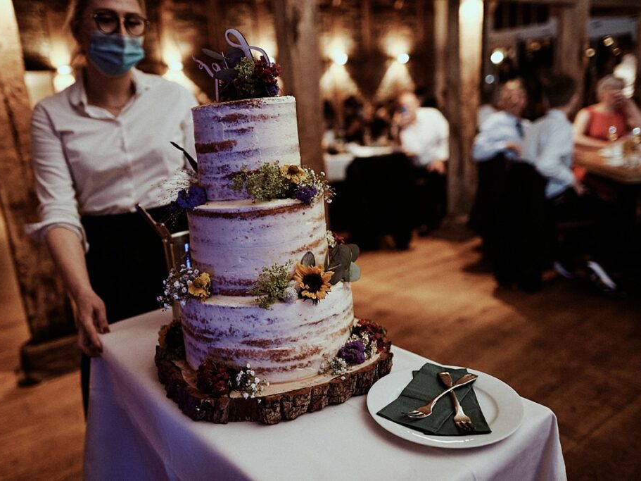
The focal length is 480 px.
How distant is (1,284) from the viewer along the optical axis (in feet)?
17.5

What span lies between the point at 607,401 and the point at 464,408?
6.36 ft

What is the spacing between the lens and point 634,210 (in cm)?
414

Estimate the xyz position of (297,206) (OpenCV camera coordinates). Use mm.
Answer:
(-56, -83, 1197)

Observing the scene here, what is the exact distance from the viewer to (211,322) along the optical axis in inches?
47.7

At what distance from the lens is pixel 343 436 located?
108 cm

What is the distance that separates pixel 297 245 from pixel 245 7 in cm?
959

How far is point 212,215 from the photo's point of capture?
1199 mm

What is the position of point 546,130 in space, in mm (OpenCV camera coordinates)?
(1860, -905, 4048)

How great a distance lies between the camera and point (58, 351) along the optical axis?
3.27 m

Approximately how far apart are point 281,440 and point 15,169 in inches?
111

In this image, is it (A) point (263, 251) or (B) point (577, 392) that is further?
(B) point (577, 392)

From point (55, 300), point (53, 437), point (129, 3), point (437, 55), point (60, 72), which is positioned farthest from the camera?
point (437, 55)

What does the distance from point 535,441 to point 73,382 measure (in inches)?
121

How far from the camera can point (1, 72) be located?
2903mm

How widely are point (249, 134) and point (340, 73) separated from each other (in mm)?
10277

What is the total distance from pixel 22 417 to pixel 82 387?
3.87ft

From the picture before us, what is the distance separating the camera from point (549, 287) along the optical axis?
13.8 feet

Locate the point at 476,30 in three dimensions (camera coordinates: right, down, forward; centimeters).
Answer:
(171, -231, 538)

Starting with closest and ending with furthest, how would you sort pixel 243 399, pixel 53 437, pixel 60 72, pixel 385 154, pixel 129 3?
pixel 243 399, pixel 129 3, pixel 53 437, pixel 385 154, pixel 60 72

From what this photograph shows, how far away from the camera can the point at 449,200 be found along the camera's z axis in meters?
5.90

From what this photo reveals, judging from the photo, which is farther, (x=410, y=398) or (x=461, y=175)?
(x=461, y=175)

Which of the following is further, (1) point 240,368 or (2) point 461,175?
(2) point 461,175
